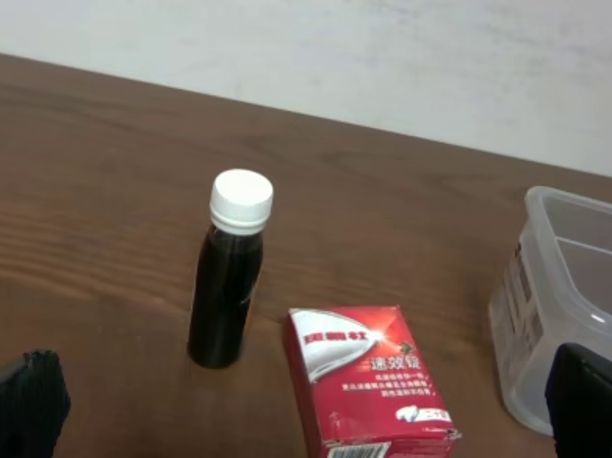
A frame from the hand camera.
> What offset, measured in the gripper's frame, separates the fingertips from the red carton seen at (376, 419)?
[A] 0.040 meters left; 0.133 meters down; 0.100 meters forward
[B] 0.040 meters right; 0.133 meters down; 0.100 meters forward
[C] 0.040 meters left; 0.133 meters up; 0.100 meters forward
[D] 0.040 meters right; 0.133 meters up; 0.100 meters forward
B
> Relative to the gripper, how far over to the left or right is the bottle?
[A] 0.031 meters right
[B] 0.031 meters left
B
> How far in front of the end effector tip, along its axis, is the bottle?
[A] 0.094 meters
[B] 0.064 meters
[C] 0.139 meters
C
